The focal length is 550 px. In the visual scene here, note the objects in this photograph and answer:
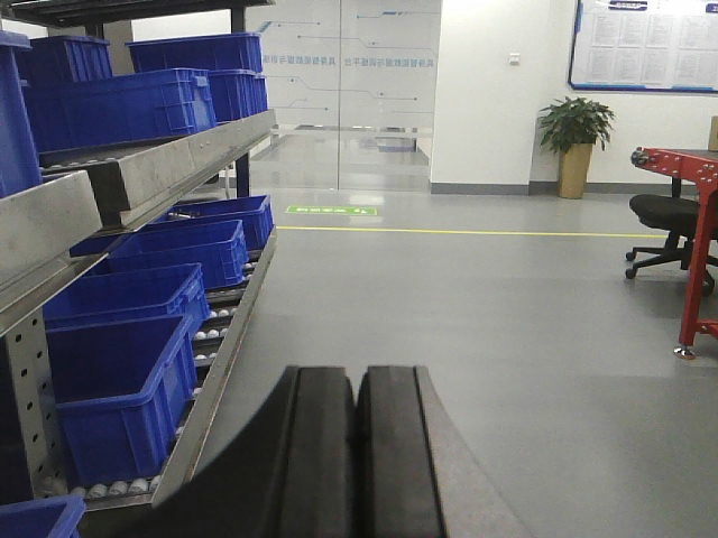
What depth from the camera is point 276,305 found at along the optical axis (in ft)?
8.592

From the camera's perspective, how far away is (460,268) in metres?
3.207

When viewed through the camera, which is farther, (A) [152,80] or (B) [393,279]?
(B) [393,279]

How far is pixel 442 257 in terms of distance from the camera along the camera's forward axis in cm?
342.1

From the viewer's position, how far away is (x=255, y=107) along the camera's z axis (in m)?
2.092

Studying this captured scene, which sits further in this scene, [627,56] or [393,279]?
[627,56]

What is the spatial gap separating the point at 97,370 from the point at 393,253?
7.823ft

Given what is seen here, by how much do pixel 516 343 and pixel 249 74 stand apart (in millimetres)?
1486

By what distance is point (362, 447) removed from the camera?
92 millimetres

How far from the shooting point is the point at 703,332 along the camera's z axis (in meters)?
2.173

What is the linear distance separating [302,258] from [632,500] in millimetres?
2226

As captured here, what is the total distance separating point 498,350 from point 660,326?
0.831 m

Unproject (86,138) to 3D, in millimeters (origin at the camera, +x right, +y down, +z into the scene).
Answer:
(-616, -257, 1330)

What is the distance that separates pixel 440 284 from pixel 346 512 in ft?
9.577

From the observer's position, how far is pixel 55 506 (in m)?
0.728

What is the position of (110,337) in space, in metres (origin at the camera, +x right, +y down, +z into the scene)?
(-0.515, 0.203, 1.224)

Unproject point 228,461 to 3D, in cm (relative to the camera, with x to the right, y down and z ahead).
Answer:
(-1.8, 3.3, 8.5)

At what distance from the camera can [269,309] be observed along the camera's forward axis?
2.557 metres

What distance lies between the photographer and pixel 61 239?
0.610 meters

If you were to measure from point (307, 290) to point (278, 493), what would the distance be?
108.06 inches

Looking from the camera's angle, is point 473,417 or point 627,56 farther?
point 627,56

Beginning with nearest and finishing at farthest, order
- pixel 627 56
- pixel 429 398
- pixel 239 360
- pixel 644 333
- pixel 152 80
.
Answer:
1. pixel 429 398
2. pixel 152 80
3. pixel 239 360
4. pixel 644 333
5. pixel 627 56

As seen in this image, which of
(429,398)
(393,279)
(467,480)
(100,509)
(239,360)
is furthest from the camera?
(393,279)
